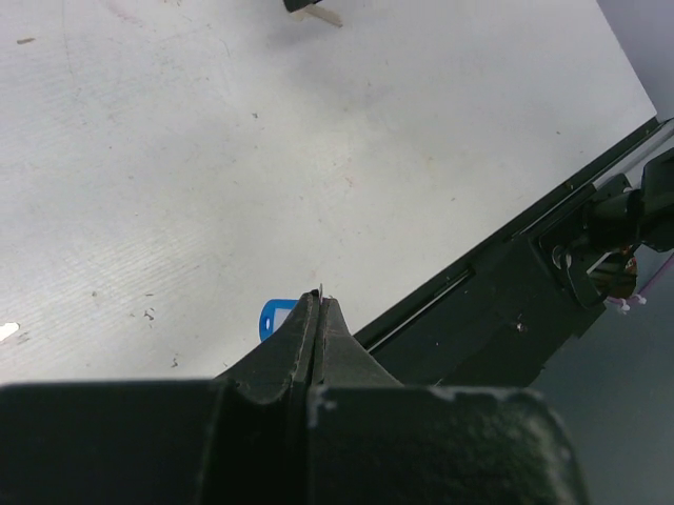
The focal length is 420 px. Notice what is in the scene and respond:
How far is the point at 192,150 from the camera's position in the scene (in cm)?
35.6

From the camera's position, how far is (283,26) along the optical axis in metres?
0.408

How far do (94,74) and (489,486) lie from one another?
1.339 feet

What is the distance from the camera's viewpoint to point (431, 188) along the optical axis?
17.36 inches

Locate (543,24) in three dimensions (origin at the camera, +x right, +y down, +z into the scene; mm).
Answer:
(281, -313, 550)

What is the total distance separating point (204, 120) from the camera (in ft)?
1.196

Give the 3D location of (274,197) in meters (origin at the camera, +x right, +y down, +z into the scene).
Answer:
(-0.055, -0.054, 0.377)

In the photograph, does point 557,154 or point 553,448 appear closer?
point 553,448

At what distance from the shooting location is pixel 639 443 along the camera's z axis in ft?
1.621

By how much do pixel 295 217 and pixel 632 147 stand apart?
513 mm

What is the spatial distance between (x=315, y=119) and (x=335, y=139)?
27 mm

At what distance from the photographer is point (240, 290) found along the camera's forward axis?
353mm

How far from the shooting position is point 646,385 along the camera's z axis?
51.4cm

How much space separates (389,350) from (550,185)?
0.981 ft

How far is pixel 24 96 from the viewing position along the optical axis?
316 mm

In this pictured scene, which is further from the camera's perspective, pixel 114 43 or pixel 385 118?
pixel 385 118

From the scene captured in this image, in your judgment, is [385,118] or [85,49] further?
[385,118]

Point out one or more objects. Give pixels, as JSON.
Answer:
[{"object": "blue keyring", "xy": [276, 319]}]
